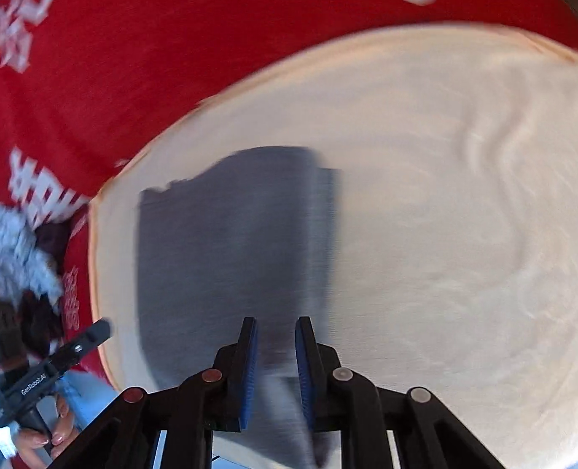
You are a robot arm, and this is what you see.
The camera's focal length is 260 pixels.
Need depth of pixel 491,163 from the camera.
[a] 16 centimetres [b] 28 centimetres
[a]
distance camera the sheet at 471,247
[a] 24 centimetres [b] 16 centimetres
[b]
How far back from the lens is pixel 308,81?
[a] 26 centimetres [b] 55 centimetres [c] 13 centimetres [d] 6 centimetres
[a]
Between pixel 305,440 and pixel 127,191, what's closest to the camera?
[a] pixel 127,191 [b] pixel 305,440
[b]
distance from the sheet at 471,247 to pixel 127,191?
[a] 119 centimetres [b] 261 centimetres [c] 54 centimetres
[c]
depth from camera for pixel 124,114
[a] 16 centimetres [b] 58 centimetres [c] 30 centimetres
[c]
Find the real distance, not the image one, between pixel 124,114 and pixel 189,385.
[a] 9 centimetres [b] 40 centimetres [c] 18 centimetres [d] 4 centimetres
[b]
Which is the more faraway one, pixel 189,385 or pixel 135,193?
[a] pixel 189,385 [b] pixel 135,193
[b]
